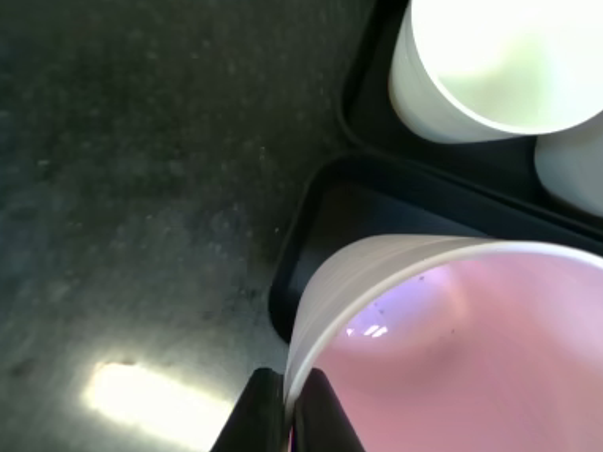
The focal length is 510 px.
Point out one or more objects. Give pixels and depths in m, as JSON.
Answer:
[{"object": "pink cup", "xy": [510, 384], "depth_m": 0.146}]

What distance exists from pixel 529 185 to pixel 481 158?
0.03 m

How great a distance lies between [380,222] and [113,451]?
0.557 feet

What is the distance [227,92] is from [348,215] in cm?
8.4

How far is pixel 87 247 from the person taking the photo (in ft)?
0.79

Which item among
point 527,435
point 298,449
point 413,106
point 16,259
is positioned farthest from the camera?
point 16,259

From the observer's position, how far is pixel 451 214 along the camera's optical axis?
0.807ft

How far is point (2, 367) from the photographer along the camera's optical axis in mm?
235

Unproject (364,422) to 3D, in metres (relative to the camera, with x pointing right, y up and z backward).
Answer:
(0.019, -0.058, -0.152)

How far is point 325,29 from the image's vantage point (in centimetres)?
25.3

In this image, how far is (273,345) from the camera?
0.24m

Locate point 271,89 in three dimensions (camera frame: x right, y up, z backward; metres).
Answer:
(-0.015, 0.066, -0.250)

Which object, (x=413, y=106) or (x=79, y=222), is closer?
(x=413, y=106)

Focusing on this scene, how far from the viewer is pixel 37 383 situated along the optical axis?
0.24m

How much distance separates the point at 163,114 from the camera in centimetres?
24.6

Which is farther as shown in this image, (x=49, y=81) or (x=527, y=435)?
(x=49, y=81)

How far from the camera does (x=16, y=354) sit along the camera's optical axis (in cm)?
23.6

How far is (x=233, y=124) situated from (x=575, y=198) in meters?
0.15
